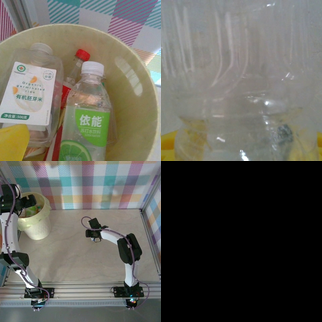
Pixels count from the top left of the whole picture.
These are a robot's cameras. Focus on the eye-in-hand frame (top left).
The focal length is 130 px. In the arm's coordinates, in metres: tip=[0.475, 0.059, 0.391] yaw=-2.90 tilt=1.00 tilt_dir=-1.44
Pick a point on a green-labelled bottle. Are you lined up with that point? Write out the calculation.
Green-labelled bottle: at (89, 114)
Where the gripper would land if it went straight down: (84, 141)
Offset right in the image ≈ 0.004 m
Offset up in the image ≈ 0.028 m
Image right, in the arm's axes = (cos(yaw), sin(yaw)) = (cos(-2.90), sin(-2.90)) = (-0.971, -0.239)
Image up, in the arm's axes = (-sin(yaw), cos(yaw)) = (0.239, -0.971)
Move = offset right * image right + offset up * image up = 0.004 * (-0.971, -0.239) + 0.028 * (0.239, -0.971) = (0.003, -0.028) m
Target = tip + move = (0.475, 0.059) + (0.003, -0.028) = (0.478, 0.031) m
Length of the move = sqrt(0.003^2 + (-0.028)^2) = 0.028 m
Lined up (within 0.02 m)? 0.028 >= 0.02, so no
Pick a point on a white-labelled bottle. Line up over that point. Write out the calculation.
White-labelled bottle: at (27, 97)
Where the gripper would land if it went straight down: (84, 141)
Offset right in the image ≈ -0.077 m
Offset up in the image ≈ 0.054 m
Image right, in the arm's axes = (cos(yaw), sin(yaw)) = (cos(-2.90), sin(-2.90)) = (-0.971, -0.239)
Image up, in the arm's axes = (-sin(yaw), cos(yaw)) = (0.239, -0.971)
Move = offset right * image right + offset up * image up = -0.077 * (-0.971, -0.239) + 0.054 * (0.239, -0.971) = (0.088, -0.034) m
Target = tip + move = (0.475, 0.059) + (0.088, -0.034) = (0.563, 0.025) m
Length of the move = sqrt(0.088^2 + (-0.034)^2) = 0.094 m
Lined up before moving (within 0.02 m)? 0.094 >= 0.02, so no
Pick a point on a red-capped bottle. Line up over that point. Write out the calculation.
Red-capped bottle: at (82, 54)
Where the gripper would land if it went straight down: (84, 141)
Offset right in the image ≈ -0.003 m
Offset up in the image ≈ 0.174 m
Image right, in the arm's axes = (cos(yaw), sin(yaw)) = (cos(-2.90), sin(-2.90)) = (-0.971, -0.239)
Image up, in the arm's axes = (-sin(yaw), cos(yaw)) = (0.239, -0.971)
Move = offset right * image right + offset up * image up = -0.003 * (-0.971, -0.239) + 0.174 * (0.239, -0.971) = (0.044, -0.168) m
Target = tip + move = (0.475, 0.059) + (0.044, -0.168) = (0.519, -0.109) m
Length of the move = sqrt(0.044^2 + (-0.168)^2) = 0.174 m
Lined up before moving (within 0.02 m)? 0.174 >= 0.02, so no
